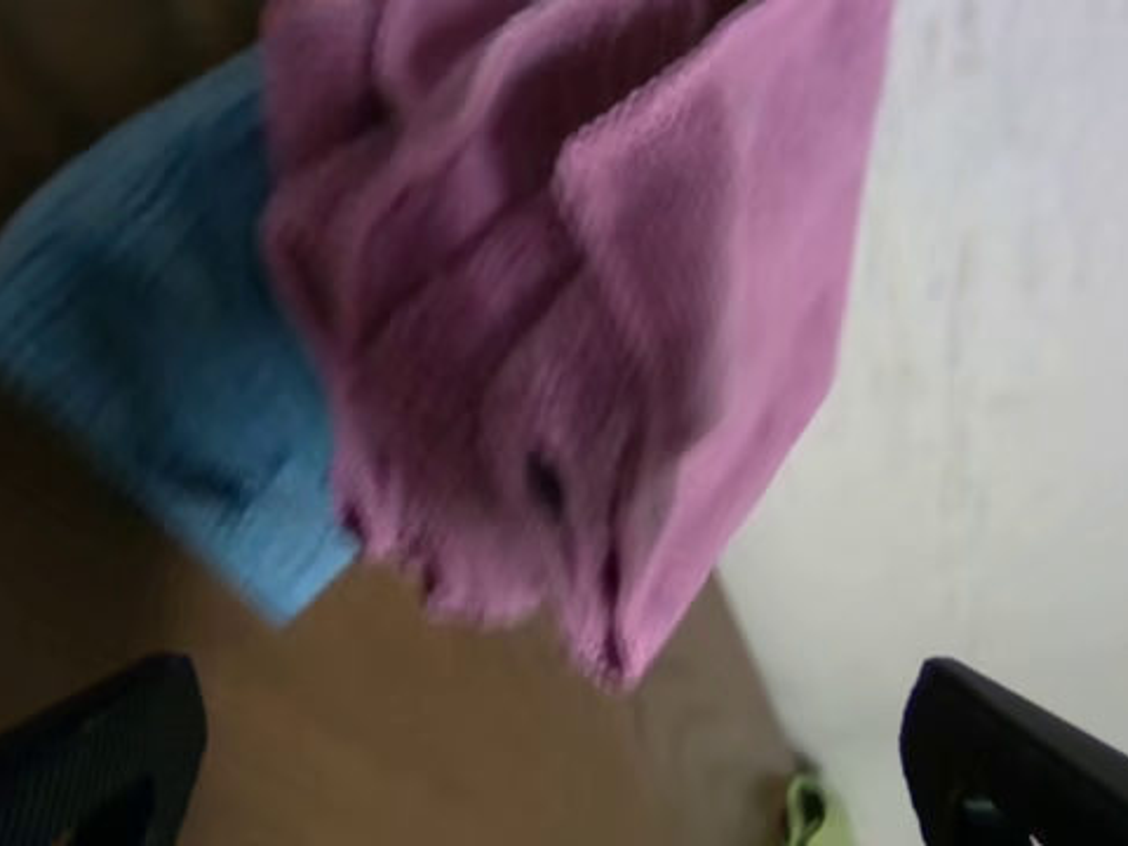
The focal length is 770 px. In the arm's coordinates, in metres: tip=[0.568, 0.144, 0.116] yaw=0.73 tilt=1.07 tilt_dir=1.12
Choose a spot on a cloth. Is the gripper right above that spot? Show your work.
Cloth: pixel (569, 165)
Going straight down, the gripper lands at: (33, 543)
Gap right in the picture ≈ 0.015 m
Gap up in the picture ≈ 0.067 m
Picture right, in the arm's axes = (cos(yaw), sin(yaw)) = (cos(0.73), sin(0.73)) = (0.745, 0.667)
Picture up, in the arm's axes = (-sin(yaw), cos(yaw)) = (-0.667, 0.745)
Move = gap right × picture right + gap up × picture up = 0.015 × (0.745, 0.667) + 0.067 × (-0.667, 0.745) = (-0.034, 0.060) m
Goal = tip + move = (0.568, 0.144) + (-0.034, 0.060) = (0.534, 0.204) m
Distance to move = √((-0.034)² + 0.060²) = 0.069 m
Lined up (within 0.02 m)? 0.069 ≥ 0.02, so no
